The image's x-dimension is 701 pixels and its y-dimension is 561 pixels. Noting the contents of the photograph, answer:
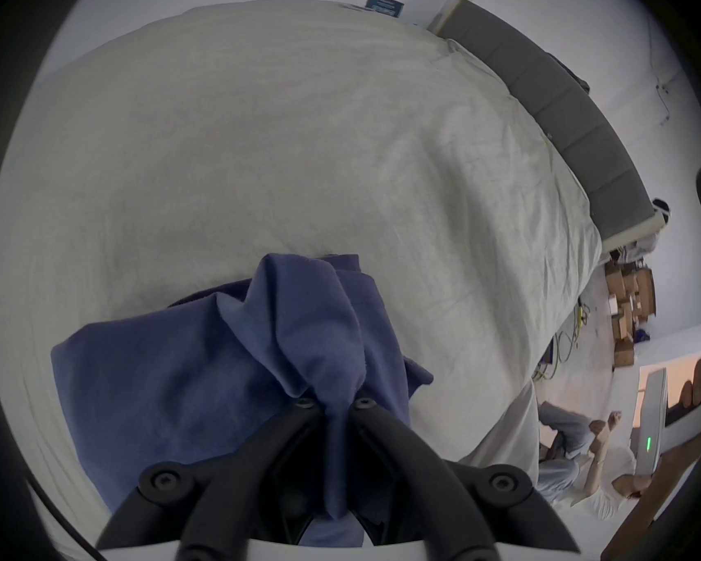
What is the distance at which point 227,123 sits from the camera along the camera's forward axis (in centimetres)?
16.3

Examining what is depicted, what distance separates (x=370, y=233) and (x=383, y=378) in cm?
11.4

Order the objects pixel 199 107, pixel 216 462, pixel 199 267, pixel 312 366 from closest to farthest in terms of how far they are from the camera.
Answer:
1. pixel 216 462
2. pixel 312 366
3. pixel 199 267
4. pixel 199 107

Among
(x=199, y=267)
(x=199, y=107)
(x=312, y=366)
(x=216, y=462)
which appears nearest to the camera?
(x=216, y=462)

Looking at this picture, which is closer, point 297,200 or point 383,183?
point 297,200

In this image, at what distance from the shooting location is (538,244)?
313 millimetres

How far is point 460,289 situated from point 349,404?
0.558 feet

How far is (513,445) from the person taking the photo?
24.7 cm

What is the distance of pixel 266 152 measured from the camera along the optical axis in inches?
6.69

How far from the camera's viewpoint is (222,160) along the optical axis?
6.06 inches

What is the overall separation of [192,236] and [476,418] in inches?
11.64

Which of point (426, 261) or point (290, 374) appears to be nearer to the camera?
point (290, 374)

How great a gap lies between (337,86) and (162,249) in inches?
10.68

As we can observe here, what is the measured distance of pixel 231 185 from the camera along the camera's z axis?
152 mm

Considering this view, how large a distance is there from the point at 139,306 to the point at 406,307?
19.6 centimetres

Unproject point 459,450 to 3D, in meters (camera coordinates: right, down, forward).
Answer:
(0.110, 0.165, 0.173)

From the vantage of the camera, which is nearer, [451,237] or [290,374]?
[290,374]

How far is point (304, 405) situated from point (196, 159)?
194 millimetres

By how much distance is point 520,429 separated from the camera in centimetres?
25.8

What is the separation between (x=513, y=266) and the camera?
261 millimetres

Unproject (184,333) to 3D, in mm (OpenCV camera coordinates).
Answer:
(-95, 30, 109)

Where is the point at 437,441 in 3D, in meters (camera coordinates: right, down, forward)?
(0.079, 0.142, 0.166)

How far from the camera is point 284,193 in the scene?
0.17 meters
